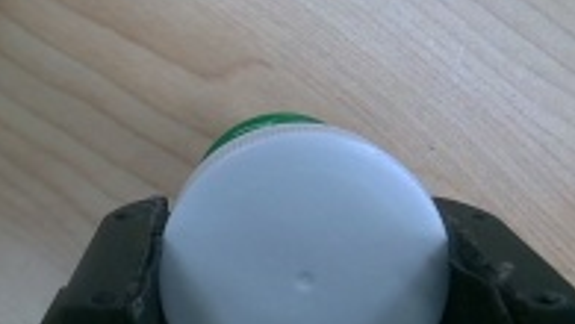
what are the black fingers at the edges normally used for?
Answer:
gripping and holding objects
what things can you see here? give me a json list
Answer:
["round white lid", "green object partly hidden under the lid", "black gripper fingers", "light wood-grain surface"]
Estimate the camera's range to the white cap at 302,290. Answer in cm. Roughly is fine. Leave out the unit.
Answer:
9
depth check: pixel 166,83 beyond pixel 334,260? Write 1 for yes and 0 for no.
Answer:
1
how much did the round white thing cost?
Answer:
can't tell from a photo
